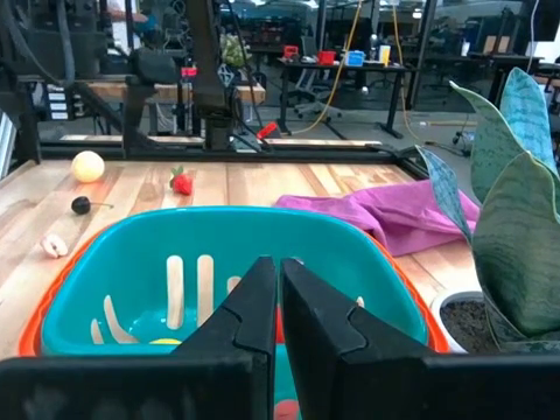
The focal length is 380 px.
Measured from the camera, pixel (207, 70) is 64.9 cm away.
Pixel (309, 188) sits 65.6 cm from the camera.
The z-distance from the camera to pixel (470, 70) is 408.6 cm.
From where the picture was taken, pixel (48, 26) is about 30.9 cm away.
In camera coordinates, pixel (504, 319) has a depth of 22.2 cm.
